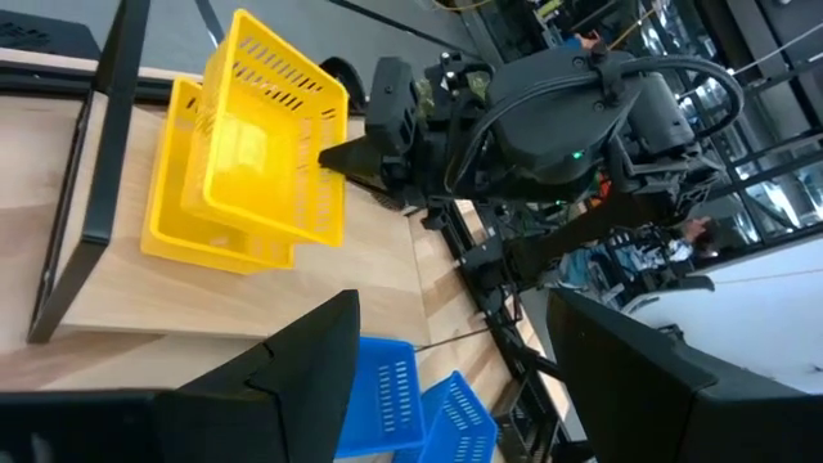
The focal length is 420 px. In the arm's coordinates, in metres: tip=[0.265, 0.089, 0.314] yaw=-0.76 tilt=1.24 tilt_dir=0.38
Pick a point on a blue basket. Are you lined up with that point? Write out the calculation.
Blue basket: pixel (383, 416)
Where the gripper would land, going straight down: below the picture
Offset right in the picture ≈ 0.293 m
Offset up in the picture ≈ 0.091 m
Picture right, in the arm's axes = (cos(yaw), sin(yaw)) = (cos(-0.76), sin(-0.76)) = (0.725, -0.689)
Picture up, in the arm's axes = (-sin(yaw), cos(yaw)) = (0.689, 0.725)
Move = offset right * picture right + offset up * picture up = 0.293 * (0.725, -0.689) + 0.091 * (0.689, 0.725) = (0.275, -0.136) m
Target = tip + move = (0.265, 0.089) + (0.275, -0.136) = (0.540, -0.047) m
Length of the move = sqrt(0.275^2 + (-0.136)^2) = 0.307 m
Lined up (within 0.02 m)? 0.307 >= 0.02, so no
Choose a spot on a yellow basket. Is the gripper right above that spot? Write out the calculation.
Yellow basket: pixel (273, 115)
Where the gripper would land, going straight down: below the picture
Offset right in the picture ≈ 0.008 m
Offset up in the picture ≈ 0.266 m
Picture right, in the arm's axes = (cos(yaw), sin(yaw)) = (cos(-0.76), sin(-0.76)) = (0.725, -0.689)
Picture up, in the arm's axes = (-sin(yaw), cos(yaw)) = (0.689, 0.725)
Move = offset right * picture right + offset up * picture up = 0.008 * (0.725, -0.689) + 0.266 * (0.689, 0.725) = (0.189, 0.187) m
Target = tip + move = (0.265, 0.089) + (0.189, 0.187) = (0.454, 0.276) m
Length of the move = sqrt(0.189^2 + 0.187^2) = 0.266 m
Lined up (within 0.02 m)? 0.266 >= 0.02, so no
